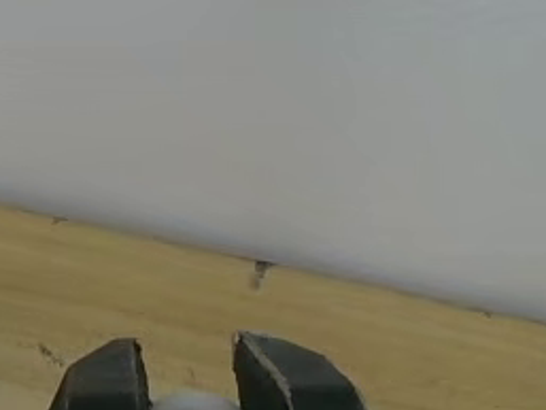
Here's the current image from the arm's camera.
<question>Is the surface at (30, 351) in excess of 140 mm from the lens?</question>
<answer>Yep.</answer>
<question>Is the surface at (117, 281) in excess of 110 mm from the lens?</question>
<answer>Yep.</answer>
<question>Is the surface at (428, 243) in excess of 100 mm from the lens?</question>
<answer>Yep.</answer>
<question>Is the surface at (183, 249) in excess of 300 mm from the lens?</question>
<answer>Nope.</answer>
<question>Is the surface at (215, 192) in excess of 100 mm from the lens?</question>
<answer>Yep.</answer>
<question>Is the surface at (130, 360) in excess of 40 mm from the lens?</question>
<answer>Yep.</answer>
